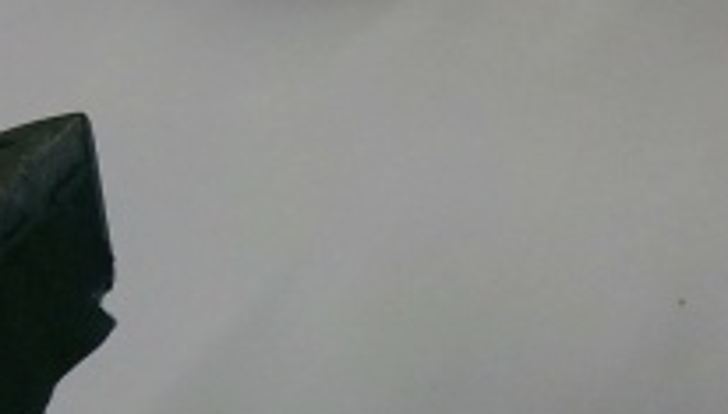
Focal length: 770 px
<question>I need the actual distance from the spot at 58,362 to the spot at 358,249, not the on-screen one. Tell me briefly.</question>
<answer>The spot at 358,249 lies at a distance from the spot at 58,362 of about 10.9 cm.</answer>
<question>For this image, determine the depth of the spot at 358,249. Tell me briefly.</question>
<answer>The spot at 358,249 sits 19.1 cm from the camera.</answer>
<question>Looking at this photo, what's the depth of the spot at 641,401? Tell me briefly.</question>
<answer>The spot at 641,401 has a depth from the camera of 14.8 cm.</answer>
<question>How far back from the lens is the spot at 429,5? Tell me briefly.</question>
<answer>The spot at 429,5 appears at a camera distance of 27.0 cm.</answer>
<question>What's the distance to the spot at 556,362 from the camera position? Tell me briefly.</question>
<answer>The range from the camera to the spot at 556,362 is 15.8 cm.</answer>
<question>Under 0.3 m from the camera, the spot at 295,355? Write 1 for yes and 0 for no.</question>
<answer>1</answer>
